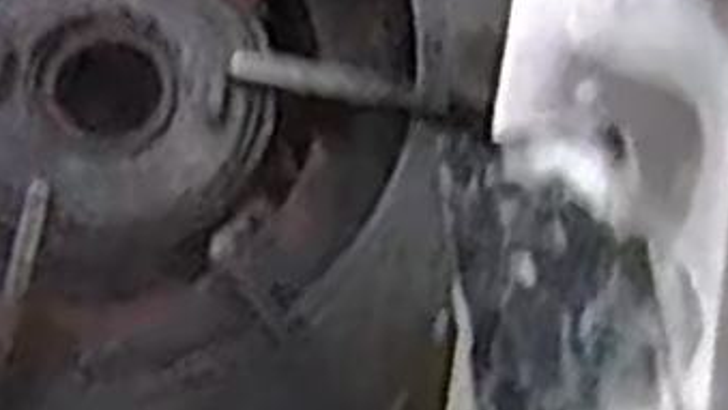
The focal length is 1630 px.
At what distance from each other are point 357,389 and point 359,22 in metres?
0.14

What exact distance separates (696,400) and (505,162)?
0.347 feet

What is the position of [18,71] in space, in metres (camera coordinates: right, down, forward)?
(-0.131, -0.051, 0.614)

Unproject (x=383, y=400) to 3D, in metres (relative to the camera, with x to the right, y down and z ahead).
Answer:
(0.007, 0.067, 0.562)

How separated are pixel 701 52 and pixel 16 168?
25.5 cm

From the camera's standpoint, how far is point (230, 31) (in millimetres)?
625

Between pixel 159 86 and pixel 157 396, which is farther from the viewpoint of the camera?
pixel 159 86

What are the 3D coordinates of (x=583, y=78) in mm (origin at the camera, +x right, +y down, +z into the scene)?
(80, -47, 603)

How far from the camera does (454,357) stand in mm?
568

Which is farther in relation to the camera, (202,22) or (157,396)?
(202,22)

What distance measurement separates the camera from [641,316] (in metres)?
0.57

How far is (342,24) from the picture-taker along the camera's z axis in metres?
0.62

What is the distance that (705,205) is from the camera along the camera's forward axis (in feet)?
1.92

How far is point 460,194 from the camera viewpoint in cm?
57.6

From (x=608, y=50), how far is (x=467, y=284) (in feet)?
0.35

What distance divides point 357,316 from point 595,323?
0.08 meters

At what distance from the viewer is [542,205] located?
0.58 m

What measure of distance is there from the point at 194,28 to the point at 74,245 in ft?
0.31

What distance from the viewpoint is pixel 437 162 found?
575mm

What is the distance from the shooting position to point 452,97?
0.60 m
